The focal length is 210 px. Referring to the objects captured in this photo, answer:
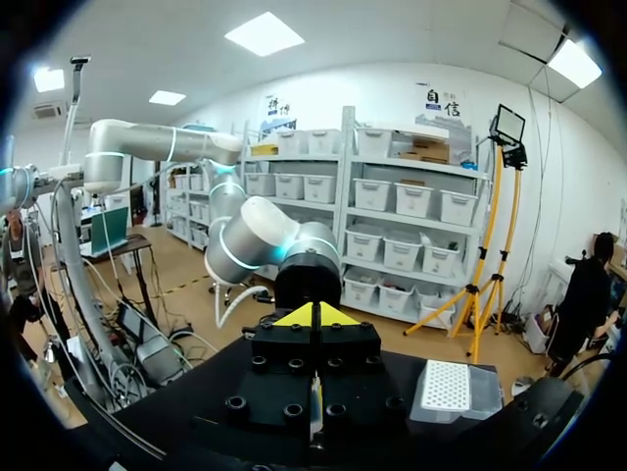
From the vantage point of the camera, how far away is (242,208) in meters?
0.329

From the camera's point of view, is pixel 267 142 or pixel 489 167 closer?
pixel 489 167

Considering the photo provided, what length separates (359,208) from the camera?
1.598 m

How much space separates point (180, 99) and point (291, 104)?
2.315 meters

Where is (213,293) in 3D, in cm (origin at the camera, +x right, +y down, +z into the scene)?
(-107.6, 66.5, 186.5)

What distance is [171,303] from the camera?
1.542 m

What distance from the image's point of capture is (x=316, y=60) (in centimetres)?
183.7

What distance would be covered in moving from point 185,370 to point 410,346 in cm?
159.3

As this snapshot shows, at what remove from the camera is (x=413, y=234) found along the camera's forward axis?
170.0cm

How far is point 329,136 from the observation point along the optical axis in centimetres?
164.1

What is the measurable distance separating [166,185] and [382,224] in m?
4.546

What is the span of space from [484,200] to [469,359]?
4.239 ft

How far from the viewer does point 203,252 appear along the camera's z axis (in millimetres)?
2896

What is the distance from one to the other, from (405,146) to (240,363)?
1939 mm

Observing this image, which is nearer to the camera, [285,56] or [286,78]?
[285,56]

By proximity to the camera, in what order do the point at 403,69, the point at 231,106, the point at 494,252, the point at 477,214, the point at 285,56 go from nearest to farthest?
1. the point at 477,214
2. the point at 494,252
3. the point at 403,69
4. the point at 285,56
5. the point at 231,106

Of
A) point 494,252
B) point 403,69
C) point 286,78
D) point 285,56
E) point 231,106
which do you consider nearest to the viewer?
point 494,252

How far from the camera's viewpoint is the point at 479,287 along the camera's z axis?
1.543 metres

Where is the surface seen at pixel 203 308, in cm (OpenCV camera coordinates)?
(-105.3, 73.1, 159.6)

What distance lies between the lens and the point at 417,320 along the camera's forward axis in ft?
4.867

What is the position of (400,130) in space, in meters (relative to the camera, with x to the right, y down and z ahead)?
(0.642, -0.762, 1.390)

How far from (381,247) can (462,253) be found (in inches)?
33.47

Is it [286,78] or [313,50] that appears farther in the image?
[286,78]
